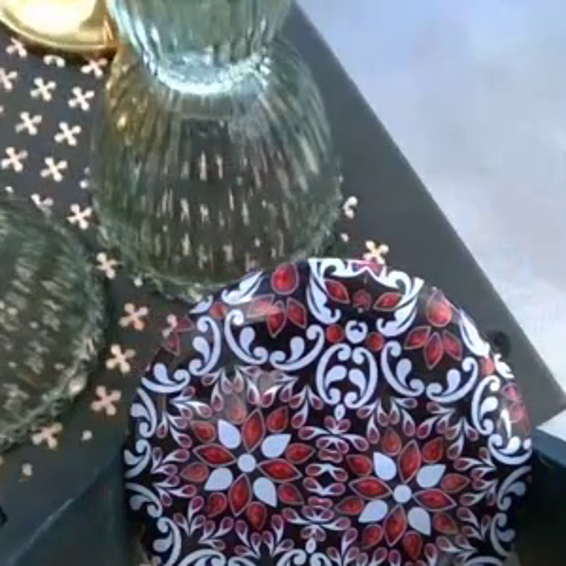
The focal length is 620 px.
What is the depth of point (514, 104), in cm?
131.0
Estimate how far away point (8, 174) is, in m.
0.17
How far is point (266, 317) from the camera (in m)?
0.09
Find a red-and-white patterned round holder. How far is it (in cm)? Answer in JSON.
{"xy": [329, 451], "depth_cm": 9.2}
